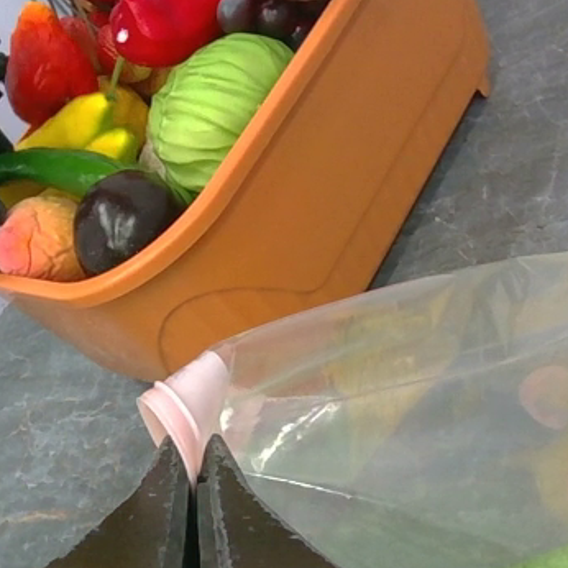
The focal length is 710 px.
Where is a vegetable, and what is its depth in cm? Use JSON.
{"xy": [207, 102], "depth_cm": 35.5}
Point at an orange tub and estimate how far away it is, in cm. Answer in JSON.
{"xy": [274, 247], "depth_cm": 37.6}
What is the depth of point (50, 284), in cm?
37.8
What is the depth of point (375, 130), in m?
0.411
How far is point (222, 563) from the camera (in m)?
0.082
